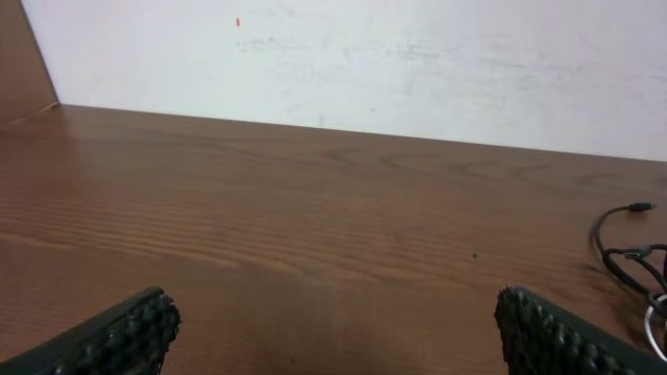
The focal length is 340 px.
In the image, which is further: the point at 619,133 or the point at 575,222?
the point at 619,133

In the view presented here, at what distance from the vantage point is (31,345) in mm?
243

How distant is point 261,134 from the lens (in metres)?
0.574

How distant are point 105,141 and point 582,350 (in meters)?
0.619

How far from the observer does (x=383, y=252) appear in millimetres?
352

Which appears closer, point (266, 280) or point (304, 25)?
point (266, 280)

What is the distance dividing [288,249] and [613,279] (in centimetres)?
33.2

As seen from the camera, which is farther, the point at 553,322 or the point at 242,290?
the point at 242,290

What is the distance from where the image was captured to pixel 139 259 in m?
0.319

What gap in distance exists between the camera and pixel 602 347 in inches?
2.51

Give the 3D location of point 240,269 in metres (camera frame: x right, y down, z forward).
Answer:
(-0.091, 0.077, 0.319)

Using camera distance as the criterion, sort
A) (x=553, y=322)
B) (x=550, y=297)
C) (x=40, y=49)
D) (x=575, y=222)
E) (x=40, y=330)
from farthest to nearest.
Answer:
(x=40, y=49) → (x=575, y=222) → (x=550, y=297) → (x=40, y=330) → (x=553, y=322)

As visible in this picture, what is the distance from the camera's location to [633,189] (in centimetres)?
50.3

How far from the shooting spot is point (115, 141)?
20.58 inches

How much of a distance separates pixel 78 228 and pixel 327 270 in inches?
10.41

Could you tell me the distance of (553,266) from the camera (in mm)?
351

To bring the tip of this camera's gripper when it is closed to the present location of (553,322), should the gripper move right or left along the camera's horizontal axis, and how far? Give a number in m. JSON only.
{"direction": "right", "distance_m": 0.049}

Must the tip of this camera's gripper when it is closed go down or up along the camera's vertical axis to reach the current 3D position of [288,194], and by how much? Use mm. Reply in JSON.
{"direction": "up", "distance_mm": 26}

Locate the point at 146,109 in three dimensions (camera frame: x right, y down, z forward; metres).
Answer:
(-0.350, -0.144, 0.618)

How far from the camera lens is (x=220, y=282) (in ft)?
0.997

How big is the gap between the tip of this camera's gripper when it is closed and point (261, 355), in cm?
18.7

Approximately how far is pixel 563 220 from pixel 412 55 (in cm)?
32.3

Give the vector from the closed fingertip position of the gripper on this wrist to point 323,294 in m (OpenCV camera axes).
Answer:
(-0.011, 0.061, 0.205)

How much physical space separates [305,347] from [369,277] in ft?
0.301

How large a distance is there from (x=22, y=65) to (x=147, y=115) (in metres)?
0.192

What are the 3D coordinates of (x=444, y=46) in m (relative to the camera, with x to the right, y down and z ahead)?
(0.169, -0.222, 0.529)

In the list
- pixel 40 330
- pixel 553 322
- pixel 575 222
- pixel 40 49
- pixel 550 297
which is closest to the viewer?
pixel 553 322
